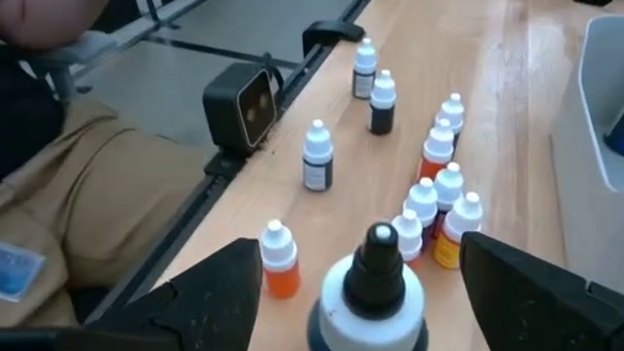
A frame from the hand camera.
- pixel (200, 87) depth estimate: 189 centimeters
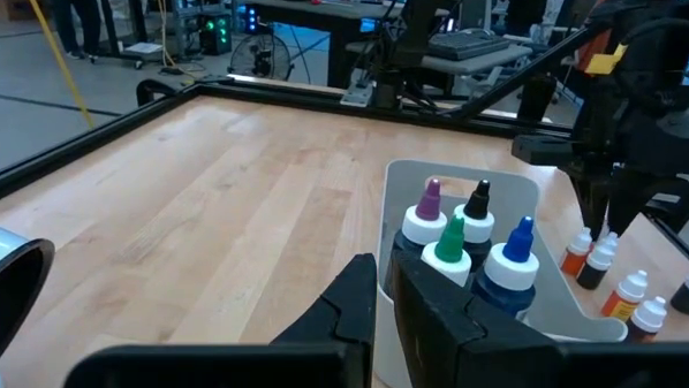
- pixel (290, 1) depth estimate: 121 centimeters
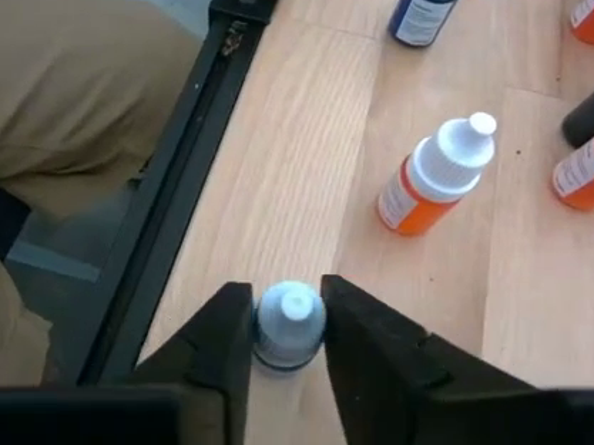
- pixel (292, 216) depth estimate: 14 centimeters
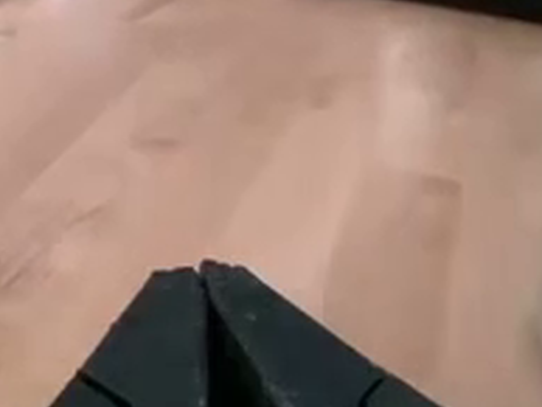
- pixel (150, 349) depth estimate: 8 centimeters
